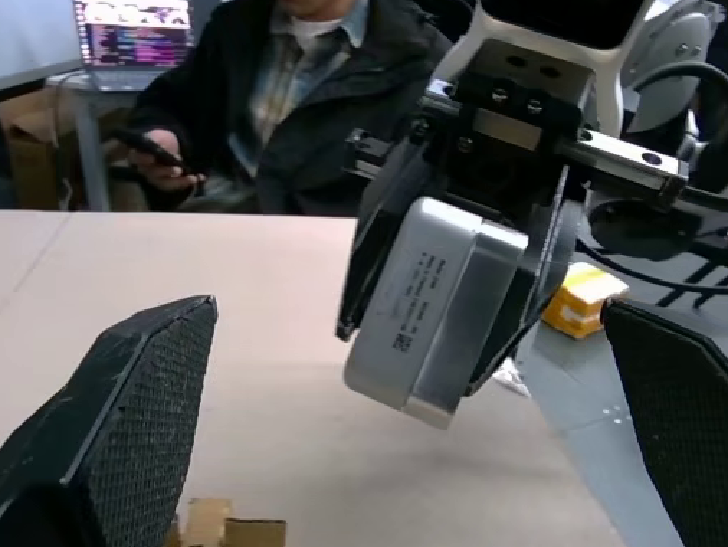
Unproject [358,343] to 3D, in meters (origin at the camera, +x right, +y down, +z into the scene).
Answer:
(-0.001, 0.014, 0.116)

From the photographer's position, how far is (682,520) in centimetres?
7.8

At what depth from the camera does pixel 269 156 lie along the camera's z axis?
90.0cm

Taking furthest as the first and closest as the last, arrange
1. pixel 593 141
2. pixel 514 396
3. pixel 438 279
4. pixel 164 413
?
1. pixel 514 396
2. pixel 593 141
3. pixel 438 279
4. pixel 164 413

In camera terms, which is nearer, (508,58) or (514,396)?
(508,58)

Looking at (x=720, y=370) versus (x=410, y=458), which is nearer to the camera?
(x=720, y=370)

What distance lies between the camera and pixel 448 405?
0.366ft

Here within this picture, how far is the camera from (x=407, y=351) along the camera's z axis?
0.372 ft

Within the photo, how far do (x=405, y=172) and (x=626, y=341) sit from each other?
0.078 m

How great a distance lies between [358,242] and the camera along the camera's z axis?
13.7cm

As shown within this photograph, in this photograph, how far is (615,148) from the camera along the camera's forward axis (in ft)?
0.485

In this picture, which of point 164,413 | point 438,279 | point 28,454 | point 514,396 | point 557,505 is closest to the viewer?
point 28,454

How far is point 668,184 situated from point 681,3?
122 mm

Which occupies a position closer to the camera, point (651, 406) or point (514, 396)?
point (651, 406)

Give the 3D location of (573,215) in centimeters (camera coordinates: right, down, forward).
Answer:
(5.6, -1.6, 15.2)

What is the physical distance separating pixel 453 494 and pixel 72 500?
0.909ft

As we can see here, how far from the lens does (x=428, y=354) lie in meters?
0.113

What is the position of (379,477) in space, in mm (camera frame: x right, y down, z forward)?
(8, 111, 308)

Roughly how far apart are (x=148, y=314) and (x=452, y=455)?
276 millimetres

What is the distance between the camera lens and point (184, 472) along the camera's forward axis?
87 mm

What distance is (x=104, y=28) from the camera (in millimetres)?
1422

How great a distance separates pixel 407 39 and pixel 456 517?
773 mm

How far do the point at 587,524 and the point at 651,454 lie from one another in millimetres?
244
